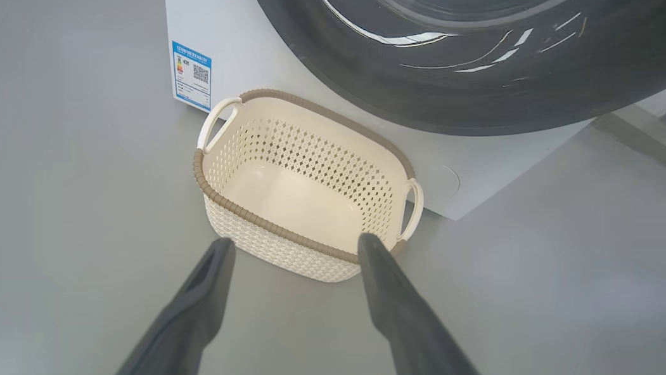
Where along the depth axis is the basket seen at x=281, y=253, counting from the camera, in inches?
14.7 in
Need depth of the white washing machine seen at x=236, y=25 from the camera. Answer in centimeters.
38.8 cm
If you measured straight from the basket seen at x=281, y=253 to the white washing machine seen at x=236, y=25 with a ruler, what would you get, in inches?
11.7 in
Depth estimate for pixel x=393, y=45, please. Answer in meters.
0.339 m
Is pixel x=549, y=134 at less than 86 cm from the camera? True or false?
true
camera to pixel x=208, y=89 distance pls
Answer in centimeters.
48.1 cm
